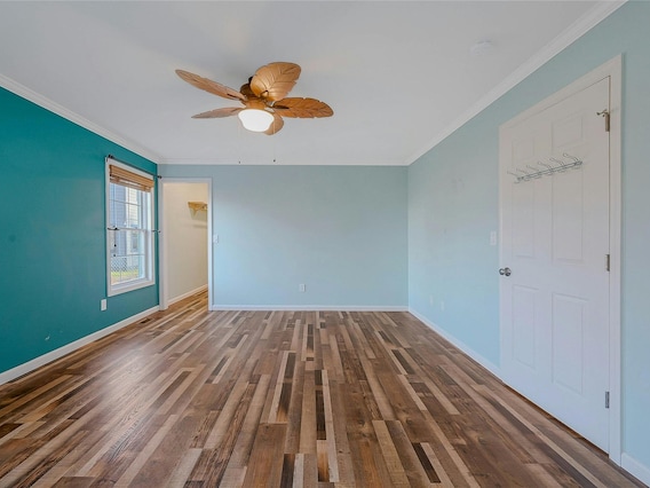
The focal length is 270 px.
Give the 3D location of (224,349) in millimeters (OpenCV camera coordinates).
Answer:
(-1116, 1169, 2897)

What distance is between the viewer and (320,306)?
4595mm

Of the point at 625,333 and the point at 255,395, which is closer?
the point at 625,333

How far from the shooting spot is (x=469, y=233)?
294 cm

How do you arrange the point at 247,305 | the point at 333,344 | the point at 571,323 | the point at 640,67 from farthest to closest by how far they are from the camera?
the point at 247,305 → the point at 333,344 → the point at 571,323 → the point at 640,67

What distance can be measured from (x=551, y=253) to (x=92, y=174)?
456 cm

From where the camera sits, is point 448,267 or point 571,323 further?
point 448,267

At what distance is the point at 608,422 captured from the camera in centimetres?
160

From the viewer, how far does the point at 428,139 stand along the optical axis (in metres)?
3.65

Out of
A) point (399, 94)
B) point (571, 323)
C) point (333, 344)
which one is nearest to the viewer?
point (571, 323)

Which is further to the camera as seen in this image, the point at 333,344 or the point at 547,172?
the point at 333,344

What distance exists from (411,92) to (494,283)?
1885mm

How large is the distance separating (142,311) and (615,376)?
16.5ft

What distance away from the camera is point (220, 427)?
168 cm

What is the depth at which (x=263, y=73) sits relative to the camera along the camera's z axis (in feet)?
5.61

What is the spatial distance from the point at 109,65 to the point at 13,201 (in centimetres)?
144

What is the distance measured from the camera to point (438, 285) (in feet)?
12.0

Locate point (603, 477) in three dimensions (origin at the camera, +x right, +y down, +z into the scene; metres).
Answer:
(1.41, 1.18, 1.45)

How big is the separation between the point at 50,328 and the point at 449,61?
4.27 meters

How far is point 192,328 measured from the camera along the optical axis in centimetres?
357

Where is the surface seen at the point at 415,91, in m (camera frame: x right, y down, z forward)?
(0.79, -1.35, 2.44)

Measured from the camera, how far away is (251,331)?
138 inches

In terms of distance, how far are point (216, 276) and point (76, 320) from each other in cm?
192
